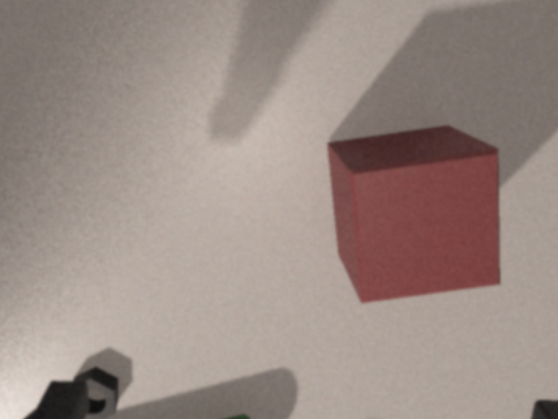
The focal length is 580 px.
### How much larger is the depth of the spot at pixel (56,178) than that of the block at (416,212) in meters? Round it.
Looks like 0.02 meters.

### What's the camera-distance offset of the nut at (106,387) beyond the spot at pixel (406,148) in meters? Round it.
It's 0.03 meters farther away.

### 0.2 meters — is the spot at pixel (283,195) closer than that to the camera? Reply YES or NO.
YES

